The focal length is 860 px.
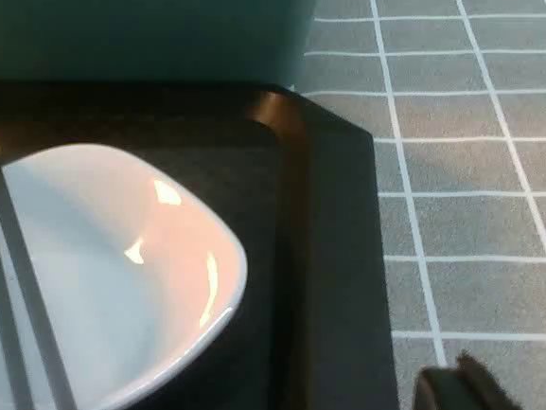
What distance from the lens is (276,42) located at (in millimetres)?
398

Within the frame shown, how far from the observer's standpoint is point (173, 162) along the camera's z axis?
380mm

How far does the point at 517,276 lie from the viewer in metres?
0.327

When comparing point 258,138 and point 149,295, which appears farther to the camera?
point 258,138

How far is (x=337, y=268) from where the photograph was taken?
28.7cm

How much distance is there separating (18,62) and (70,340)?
7.08 inches

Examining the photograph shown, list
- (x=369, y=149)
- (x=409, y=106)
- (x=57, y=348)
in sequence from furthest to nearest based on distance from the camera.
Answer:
(x=409, y=106) > (x=369, y=149) > (x=57, y=348)

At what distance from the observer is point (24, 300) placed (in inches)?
11.48

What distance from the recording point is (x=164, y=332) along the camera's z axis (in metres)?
0.283

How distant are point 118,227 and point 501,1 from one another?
0.945ft

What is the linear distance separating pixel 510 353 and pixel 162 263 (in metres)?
0.123

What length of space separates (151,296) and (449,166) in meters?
0.152

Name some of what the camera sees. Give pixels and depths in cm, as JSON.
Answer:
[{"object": "counter", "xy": [541, 133], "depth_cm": 39.8}]

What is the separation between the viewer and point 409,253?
0.337m

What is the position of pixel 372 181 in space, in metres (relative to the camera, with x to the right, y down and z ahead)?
(0.037, -0.009, 0.323)

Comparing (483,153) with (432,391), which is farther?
(483,153)

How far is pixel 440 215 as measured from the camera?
35.4 cm

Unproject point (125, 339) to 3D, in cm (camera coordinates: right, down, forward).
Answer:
(-5.0, 4.6, 29.1)
